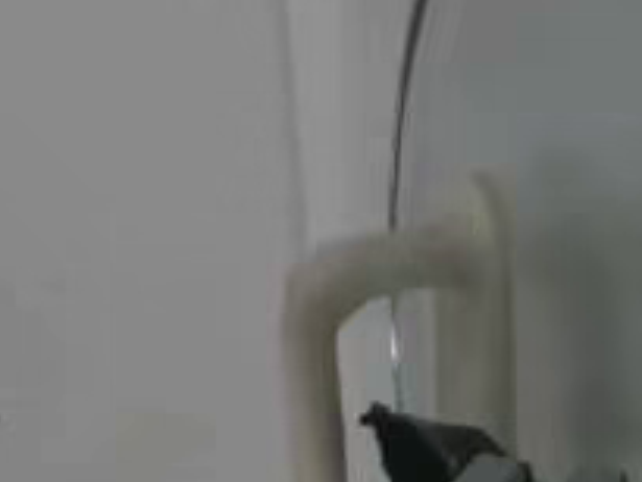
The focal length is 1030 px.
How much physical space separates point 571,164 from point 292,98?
0.31m

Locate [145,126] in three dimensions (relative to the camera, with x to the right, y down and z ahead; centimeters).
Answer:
(-9.2, -5.9, 52.7)

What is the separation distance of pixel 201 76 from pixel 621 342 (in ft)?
1.13

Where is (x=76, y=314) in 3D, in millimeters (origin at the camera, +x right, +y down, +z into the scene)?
(-127, 38, 522)

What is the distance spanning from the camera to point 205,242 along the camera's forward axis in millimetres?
541

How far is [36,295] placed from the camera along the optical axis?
516mm

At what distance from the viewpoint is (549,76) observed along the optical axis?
0.795 feet

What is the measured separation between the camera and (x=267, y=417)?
558mm

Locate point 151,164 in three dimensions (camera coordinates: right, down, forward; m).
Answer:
(-0.089, -0.040, 0.529)

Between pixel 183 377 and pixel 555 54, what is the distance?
1.142 feet

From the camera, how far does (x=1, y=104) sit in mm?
506

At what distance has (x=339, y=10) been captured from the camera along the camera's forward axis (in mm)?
431

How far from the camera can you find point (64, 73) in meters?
0.52

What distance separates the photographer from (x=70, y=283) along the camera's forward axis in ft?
1.71

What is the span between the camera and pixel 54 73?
0.51 meters

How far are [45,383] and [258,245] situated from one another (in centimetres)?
13.3
